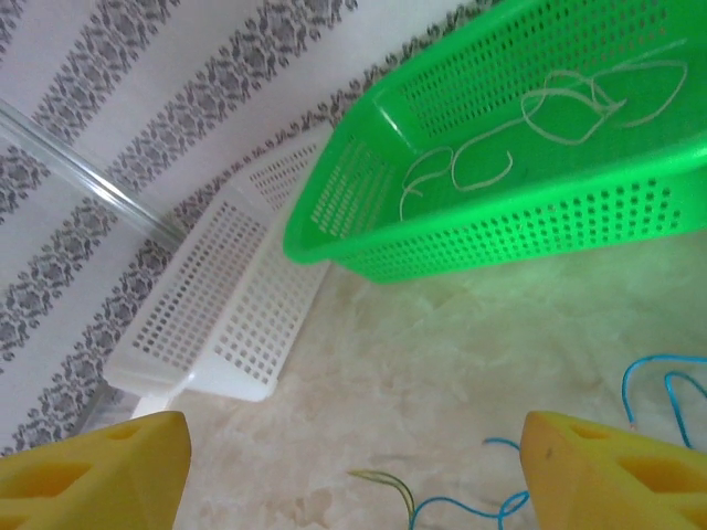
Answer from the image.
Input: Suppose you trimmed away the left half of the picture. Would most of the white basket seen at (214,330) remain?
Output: no
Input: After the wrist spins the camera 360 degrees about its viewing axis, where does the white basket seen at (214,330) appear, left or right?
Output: left
